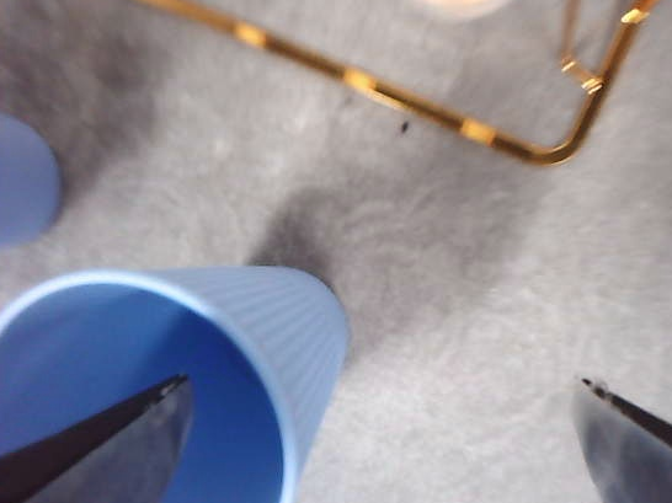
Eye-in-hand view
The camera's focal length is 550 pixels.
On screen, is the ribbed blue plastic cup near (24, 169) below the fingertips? no
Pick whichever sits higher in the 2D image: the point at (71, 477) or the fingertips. the fingertips
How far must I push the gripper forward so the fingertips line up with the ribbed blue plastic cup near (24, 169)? 9.8cm
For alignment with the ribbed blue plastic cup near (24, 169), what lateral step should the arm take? left: 14.0cm
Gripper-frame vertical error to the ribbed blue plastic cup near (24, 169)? up: 3.7cm
